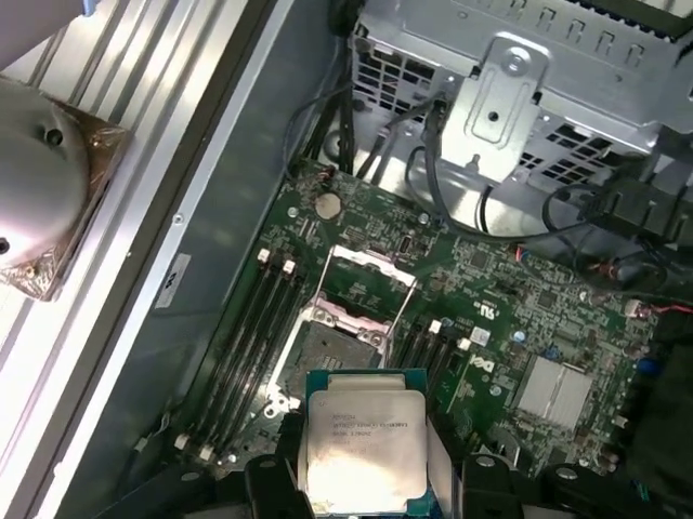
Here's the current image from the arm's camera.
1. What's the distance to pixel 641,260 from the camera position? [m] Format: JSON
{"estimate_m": 0.307}
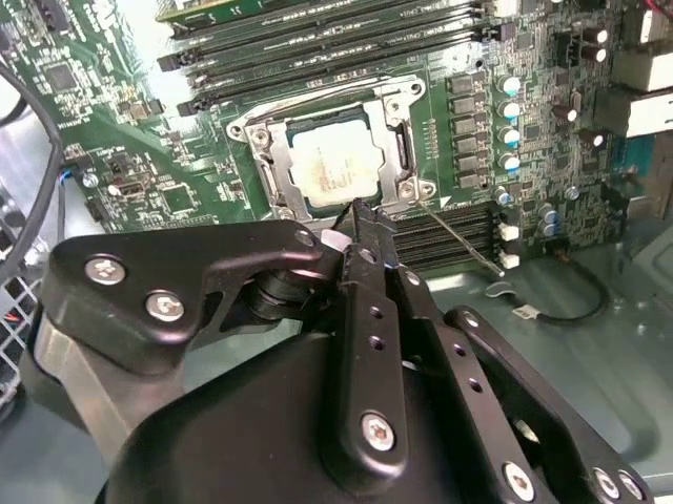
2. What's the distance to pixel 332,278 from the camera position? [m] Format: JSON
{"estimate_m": 0.113}
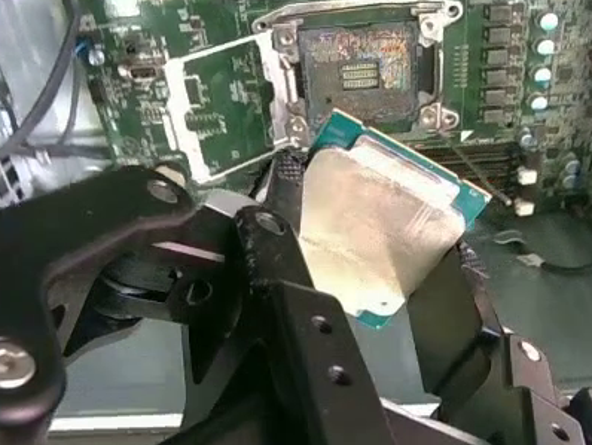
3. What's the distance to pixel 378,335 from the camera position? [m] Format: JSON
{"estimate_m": 0.275}
